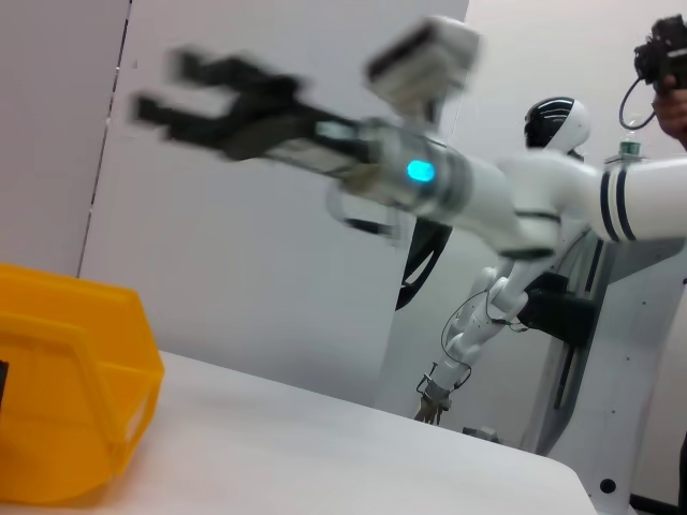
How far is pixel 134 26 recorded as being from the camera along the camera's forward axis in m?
0.80

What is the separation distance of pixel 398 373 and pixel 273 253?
6.153 ft

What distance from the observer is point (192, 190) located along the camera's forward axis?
82.7cm

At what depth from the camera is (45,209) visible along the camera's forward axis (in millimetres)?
806

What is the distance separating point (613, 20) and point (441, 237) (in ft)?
3.80

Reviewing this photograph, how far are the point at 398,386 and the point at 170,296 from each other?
1907 mm

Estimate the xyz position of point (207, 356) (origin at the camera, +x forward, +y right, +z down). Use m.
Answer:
(0.850, -0.167, 0.125)

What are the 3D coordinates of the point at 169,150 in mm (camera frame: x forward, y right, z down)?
(820, -209, -138)

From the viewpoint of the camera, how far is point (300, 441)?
61.0 cm

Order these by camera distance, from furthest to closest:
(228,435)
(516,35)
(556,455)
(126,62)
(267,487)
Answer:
(516,35) → (556,455) → (126,62) → (228,435) → (267,487)

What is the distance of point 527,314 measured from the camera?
1.92 metres

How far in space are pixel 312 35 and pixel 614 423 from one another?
160.6 centimetres

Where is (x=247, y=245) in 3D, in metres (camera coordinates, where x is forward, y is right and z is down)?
(0.837, -0.114, -0.020)

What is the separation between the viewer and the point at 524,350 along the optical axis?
2.58 metres

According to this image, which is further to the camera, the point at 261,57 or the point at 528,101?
the point at 528,101

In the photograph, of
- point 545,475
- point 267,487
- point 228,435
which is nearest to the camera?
point 267,487

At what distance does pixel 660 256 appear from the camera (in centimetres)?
189.9

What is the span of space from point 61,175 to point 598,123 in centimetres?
221.4

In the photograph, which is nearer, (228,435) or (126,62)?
(228,435)

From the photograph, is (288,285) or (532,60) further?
(532,60)

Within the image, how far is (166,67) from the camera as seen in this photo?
2.649 ft

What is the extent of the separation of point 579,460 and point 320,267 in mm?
1458

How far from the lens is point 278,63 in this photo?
81.7cm
